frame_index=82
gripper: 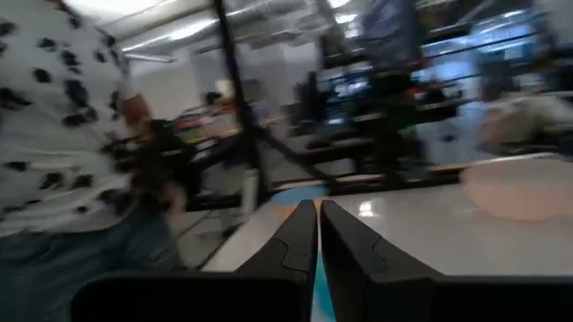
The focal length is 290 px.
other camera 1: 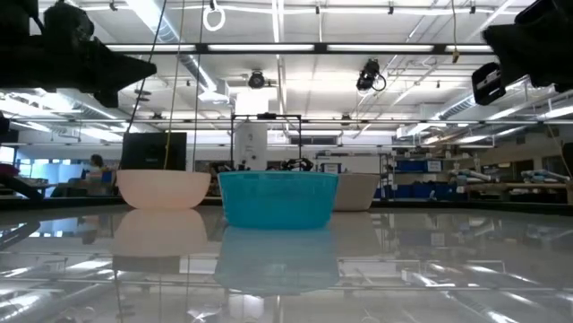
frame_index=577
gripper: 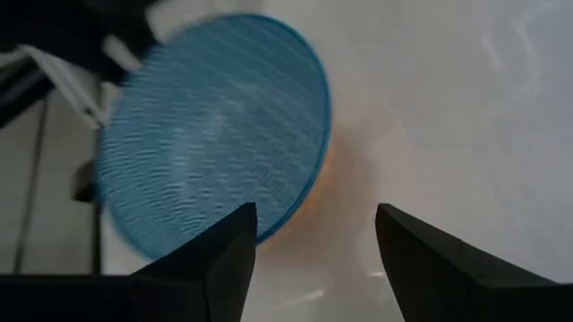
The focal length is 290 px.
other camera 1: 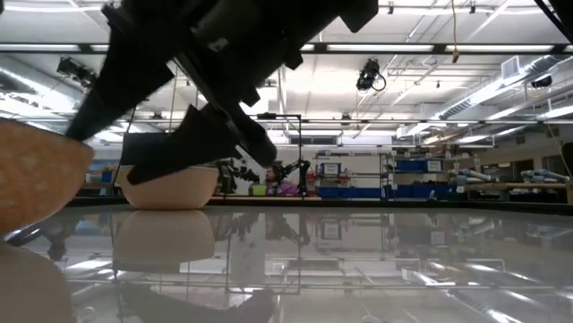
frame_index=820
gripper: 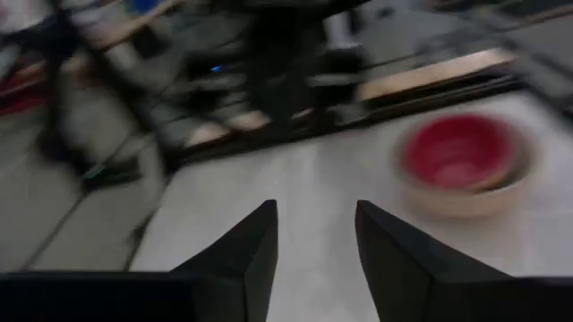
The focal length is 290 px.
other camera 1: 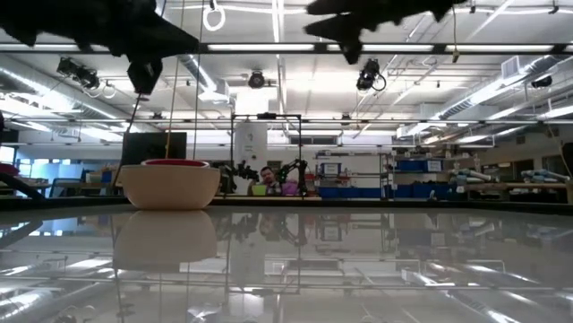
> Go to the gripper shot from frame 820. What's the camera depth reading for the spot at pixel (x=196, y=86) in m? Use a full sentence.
The z-distance from the camera to the spot at pixel (x=196, y=86) is 0.288 metres.
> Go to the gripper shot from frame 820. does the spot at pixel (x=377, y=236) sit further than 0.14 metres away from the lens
no
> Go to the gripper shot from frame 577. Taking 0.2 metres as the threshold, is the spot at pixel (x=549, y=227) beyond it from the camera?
no
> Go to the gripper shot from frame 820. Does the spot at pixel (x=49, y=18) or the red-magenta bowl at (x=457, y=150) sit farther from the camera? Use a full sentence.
Seen from the camera, of the spot at pixel (x=49, y=18) and the red-magenta bowl at (x=457, y=150) the further one is the spot at pixel (x=49, y=18).
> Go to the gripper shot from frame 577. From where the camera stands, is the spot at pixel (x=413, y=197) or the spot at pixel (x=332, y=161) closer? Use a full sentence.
Of the spot at pixel (x=413, y=197) and the spot at pixel (x=332, y=161), the camera is closer to the spot at pixel (x=413, y=197).
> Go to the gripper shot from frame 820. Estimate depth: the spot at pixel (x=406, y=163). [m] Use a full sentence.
The z-distance from the camera to the spot at pixel (x=406, y=163) is 0.393 metres.
